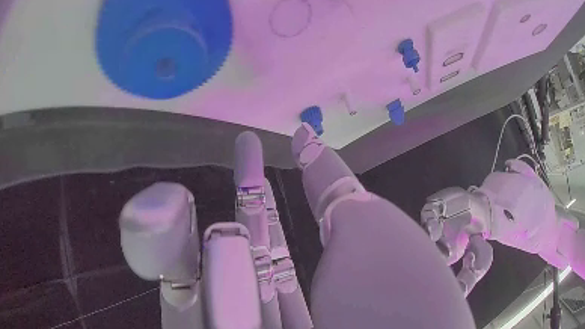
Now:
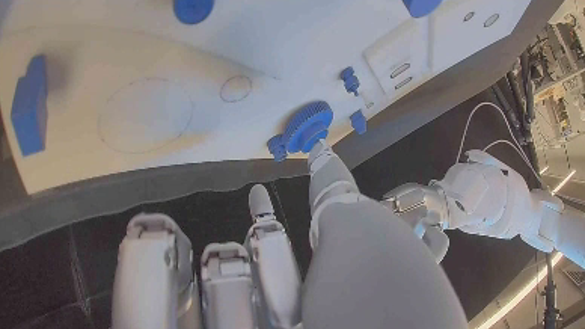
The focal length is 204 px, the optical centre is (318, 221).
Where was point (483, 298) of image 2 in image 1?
[481, 317]
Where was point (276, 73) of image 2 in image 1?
[351, 6]
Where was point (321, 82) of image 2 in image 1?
[380, 47]
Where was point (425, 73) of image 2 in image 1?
[471, 70]
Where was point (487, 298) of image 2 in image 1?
[485, 318]
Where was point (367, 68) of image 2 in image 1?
[425, 46]
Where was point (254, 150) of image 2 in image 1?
[283, 120]
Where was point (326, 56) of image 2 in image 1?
[396, 15]
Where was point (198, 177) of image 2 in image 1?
[212, 143]
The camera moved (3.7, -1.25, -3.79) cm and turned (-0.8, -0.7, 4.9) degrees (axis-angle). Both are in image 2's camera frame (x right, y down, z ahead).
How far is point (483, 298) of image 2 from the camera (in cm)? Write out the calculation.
Same point in image 1: (481, 317)
Lens distortion: too large to triangulate
Depth ≈ 109.5 cm
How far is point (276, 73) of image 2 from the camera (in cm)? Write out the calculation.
Same point in image 1: (351, 6)
Lens distortion: too large to triangulate
Depth ≈ 11.7 cm
